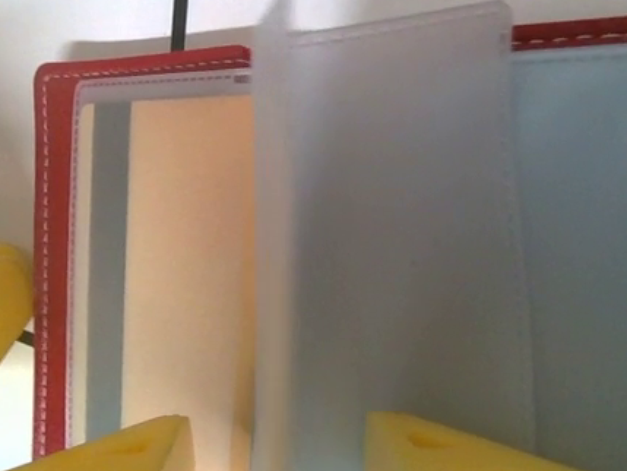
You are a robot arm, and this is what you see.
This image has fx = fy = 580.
Query: Compare the depth of the holder located at (56, 237) and the translucent inner leaf located at (383, 211). Which is farther? Reply in plain English.
Result: That would be the holder.
Query: Tell me how far it is between the translucent inner leaf located at (383, 211) and the card located at (179, 312). Give it in centimeters. Reply in plain English.
Result: Estimated: 4.6 centimetres.
Query: Tell me the distance from the camera to the spot at (177, 443). Give it in centimeters. Reply in plain English.
Result: Roughly 7.9 centimetres.
Query: Depth-wise, how much farther is the spot at (217, 340) than the spot at (611, 136) (centimeters)? Reply in plain English.
Result: Just about 2.6 centimetres.
Query: camera to the card located at (179, 312) distance pls
Give it in centimeters. Reply in plain English.
Result: The camera is 11.3 centimetres from the card located at (179, 312).
Query: Is the camera closer to the spot at (252, 72) than to the spot at (594, 253)? Reply YES or NO.
Result: NO
Query: is the spot at (518, 329) further away than 5.6 centimetres from cam
Reply YES or NO.
Result: YES
